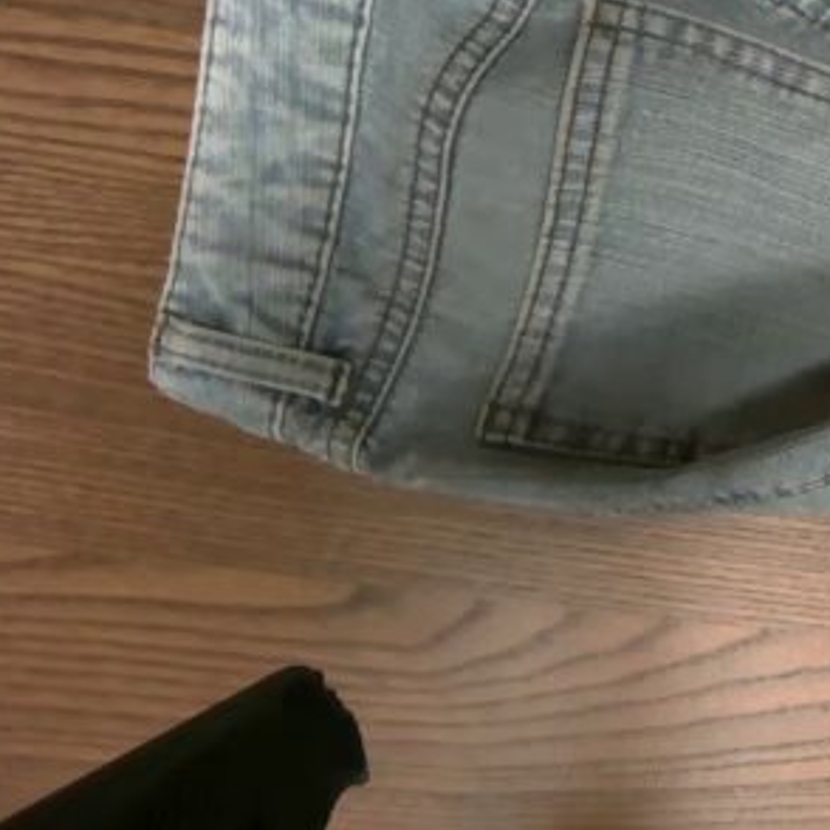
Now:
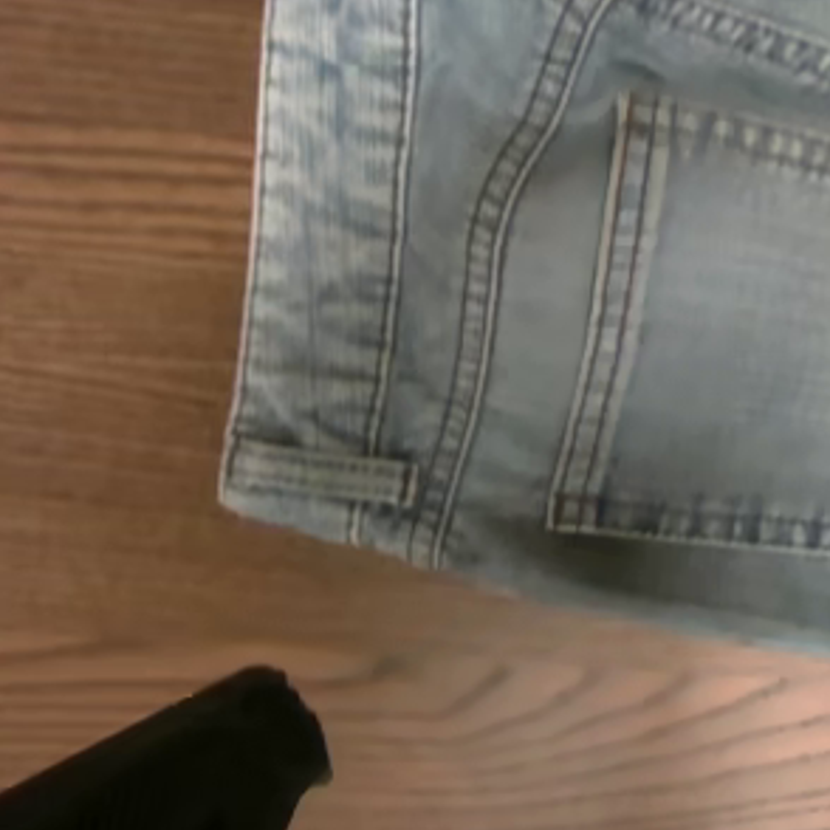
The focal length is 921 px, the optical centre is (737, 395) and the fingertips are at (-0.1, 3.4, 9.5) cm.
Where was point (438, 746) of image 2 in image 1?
[414, 679]
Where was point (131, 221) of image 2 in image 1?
[117, 120]
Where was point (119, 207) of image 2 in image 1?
[106, 105]
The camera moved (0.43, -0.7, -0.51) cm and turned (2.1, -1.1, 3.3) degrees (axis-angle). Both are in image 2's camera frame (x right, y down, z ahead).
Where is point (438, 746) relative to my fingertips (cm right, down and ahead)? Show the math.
In image 1: (414, 679)
Lens distortion: small, but there's too little parallax to triangulate reliably
Estimated depth ~ 31.2 cm
Right of the camera = (x - centre x) * depth / focal length = (438 - 737) * 31.2 / 921 = -10.1 cm
Down from the camera = (y - centre y) * depth / focal length = (746 - 395) * 31.2 / 921 = 11.9 cm
Offset = (right, down, depth) - fingertips = (-10.1, 11.9, 31.2) - (-0.1, 3.4, 9.5) = (-10.0, 8.5, 21.7) cm
Would the fingertips close on that exact spot? no
